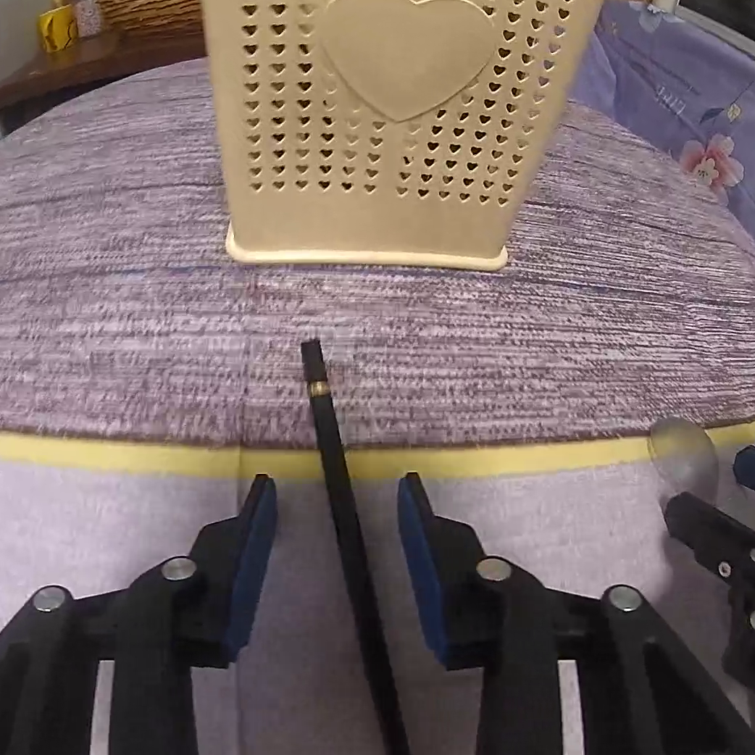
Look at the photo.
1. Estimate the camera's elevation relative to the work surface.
125mm.
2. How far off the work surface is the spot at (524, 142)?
65mm.
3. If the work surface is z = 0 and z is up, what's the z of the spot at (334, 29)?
101mm.
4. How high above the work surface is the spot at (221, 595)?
40mm.
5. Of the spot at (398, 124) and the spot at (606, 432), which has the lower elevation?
The spot at (606, 432).
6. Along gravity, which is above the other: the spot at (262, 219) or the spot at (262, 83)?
The spot at (262, 83).
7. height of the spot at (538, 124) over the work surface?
75mm.
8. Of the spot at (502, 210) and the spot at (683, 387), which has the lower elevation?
The spot at (683, 387).
